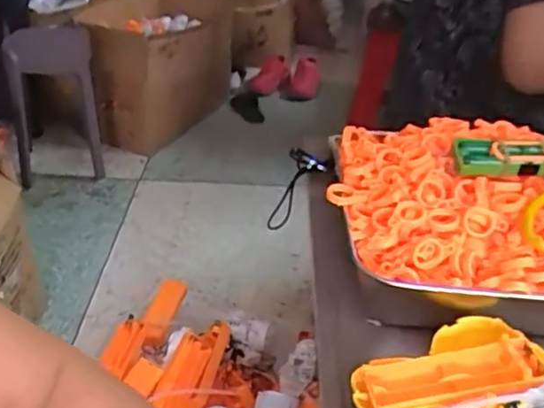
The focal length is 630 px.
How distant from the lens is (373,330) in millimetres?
476

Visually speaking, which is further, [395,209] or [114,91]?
[114,91]

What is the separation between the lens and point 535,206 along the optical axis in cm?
48.8

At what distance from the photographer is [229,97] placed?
2.239 metres

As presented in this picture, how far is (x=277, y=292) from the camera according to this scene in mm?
1517

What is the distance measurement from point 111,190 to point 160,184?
14.4 centimetres

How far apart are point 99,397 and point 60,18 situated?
1602 millimetres

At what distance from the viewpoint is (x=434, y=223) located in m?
0.486

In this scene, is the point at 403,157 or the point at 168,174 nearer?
the point at 403,157

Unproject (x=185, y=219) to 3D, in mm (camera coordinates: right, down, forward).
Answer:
(-233, 40, 1689)

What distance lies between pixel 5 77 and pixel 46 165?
0.357 meters

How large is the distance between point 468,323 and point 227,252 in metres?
1.144

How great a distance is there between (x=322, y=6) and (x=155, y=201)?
102.4cm

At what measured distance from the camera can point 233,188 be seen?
1812 millimetres

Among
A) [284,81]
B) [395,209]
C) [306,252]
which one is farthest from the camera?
[284,81]

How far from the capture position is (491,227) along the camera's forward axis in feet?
1.585

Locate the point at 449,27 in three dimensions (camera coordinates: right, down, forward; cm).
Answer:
(29.4, -29.3, 105.3)

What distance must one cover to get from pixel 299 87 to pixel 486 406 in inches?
76.58

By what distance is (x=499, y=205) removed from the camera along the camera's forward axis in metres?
0.490

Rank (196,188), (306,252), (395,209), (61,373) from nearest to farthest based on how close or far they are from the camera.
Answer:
(61,373) < (395,209) < (306,252) < (196,188)

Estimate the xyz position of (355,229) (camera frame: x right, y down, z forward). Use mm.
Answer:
(65, 20, 498)

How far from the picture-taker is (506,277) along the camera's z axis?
0.450 m

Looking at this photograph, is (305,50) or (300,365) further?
(305,50)
